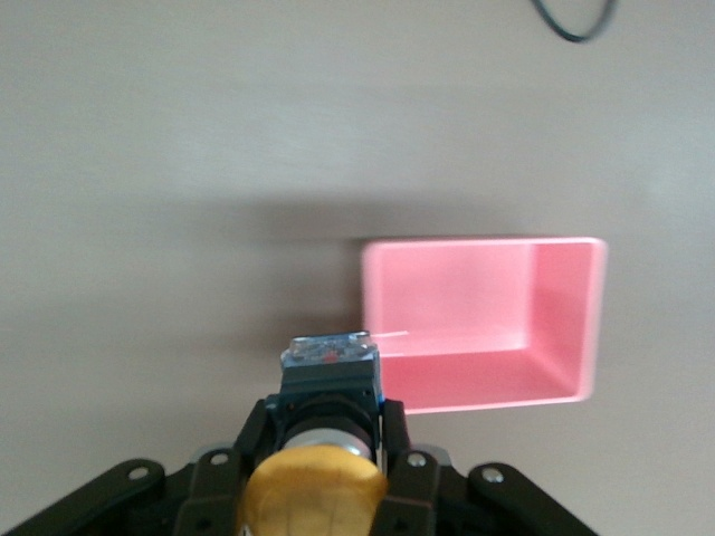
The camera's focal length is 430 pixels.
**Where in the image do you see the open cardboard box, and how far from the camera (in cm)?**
No open cardboard box in view, so I can't say.

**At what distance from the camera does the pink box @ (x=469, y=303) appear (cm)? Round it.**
34 cm

